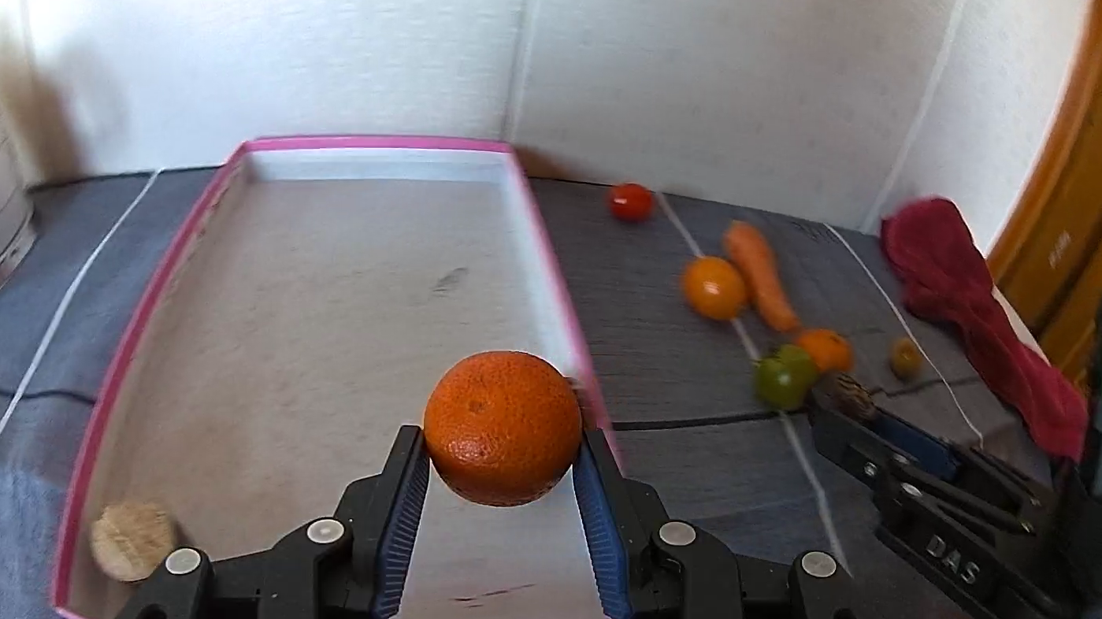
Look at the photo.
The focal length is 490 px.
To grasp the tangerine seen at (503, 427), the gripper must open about 3.8cm.
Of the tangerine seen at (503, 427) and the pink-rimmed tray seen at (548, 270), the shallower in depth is the tangerine.
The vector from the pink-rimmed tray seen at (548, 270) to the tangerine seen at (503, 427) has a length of 13.3cm.
